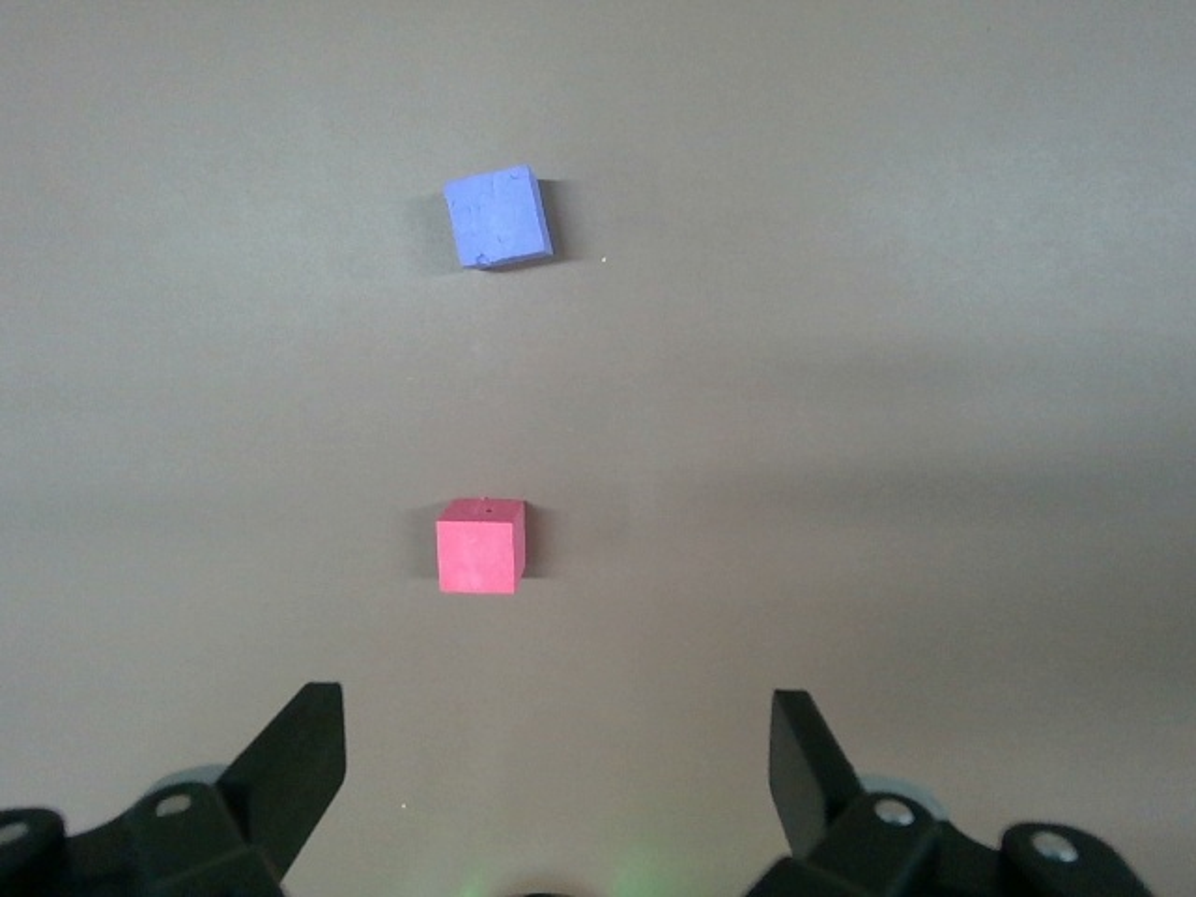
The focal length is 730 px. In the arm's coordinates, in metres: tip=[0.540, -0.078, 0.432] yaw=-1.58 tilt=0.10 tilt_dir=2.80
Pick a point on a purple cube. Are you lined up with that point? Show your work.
Purple cube: at (498, 217)
Spot straight below the gripper: (608, 435)
Offset right in the picture ≈ -0.073 m
Offset up in the picture ≈ 0.164 m
Picture right, in the arm's axes = (cos(yaw), sin(yaw)) = (cos(-1.58), sin(-1.58)) = (-0.009, -1.000)
Picture up, in the arm's axes = (-sin(yaw), cos(yaw)) = (1.000, -0.009)
Move = offset right × picture right + offset up × picture up = -0.073 × (-0.009, -1.000) + 0.164 × (1.000, -0.009) = (0.165, 0.072) m
Target = tip + move = (0.540, -0.078) + (0.165, 0.072) = (0.705, -0.006) m
Length of the move = √(0.165² + 0.072²) = 0.180 m
Lined up (within 0.02 m)? 0.180 ≥ 0.02, so no
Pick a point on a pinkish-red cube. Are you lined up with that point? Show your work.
Pinkish-red cube: at (481, 548)
Spot straight below the gripper: (608, 435)
Offset right in the picture ≈ -0.098 m
Offset up in the picture ≈ -0.079 m
Picture right, in the arm's axes = (cos(yaw), sin(yaw)) = (cos(-1.58), sin(-1.58)) = (-0.009, -1.000)
Picture up, in the arm's axes = (-sin(yaw), cos(yaw)) = (1.000, -0.009)
Move = offset right × picture right + offset up × picture up = -0.098 × (-0.009, -1.000) + (-0.079) × (1.000, -0.009) = (-0.078, 0.099) m
Target = tip + move = (0.540, -0.078) + (-0.078, 0.099) = (0.462, 0.021) m
Length of the move = √((-0.078)² + 0.099²) = 0.126 m
Lined up (within 0.02 m)? 0.126 ≥ 0.02, so no
